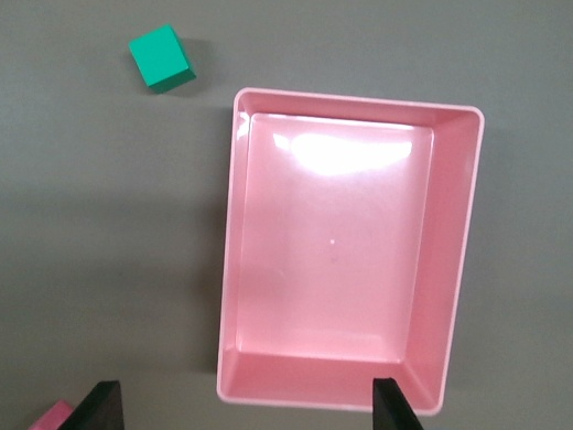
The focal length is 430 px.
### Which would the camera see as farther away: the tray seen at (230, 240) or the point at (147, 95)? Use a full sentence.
Of the tray seen at (230, 240) and the point at (147, 95), the one farther from the camera is the point at (147, 95).

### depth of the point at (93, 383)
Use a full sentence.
The point at (93, 383) sits 53.4 cm from the camera.

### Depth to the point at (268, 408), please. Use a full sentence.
The point at (268, 408) has a depth from the camera of 54.4 cm.

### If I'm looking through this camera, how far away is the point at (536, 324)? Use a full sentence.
The range from the camera to the point at (536, 324) is 53.9 cm.

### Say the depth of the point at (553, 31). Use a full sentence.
The distance between the lens and the point at (553, 31) is 49.8 cm.

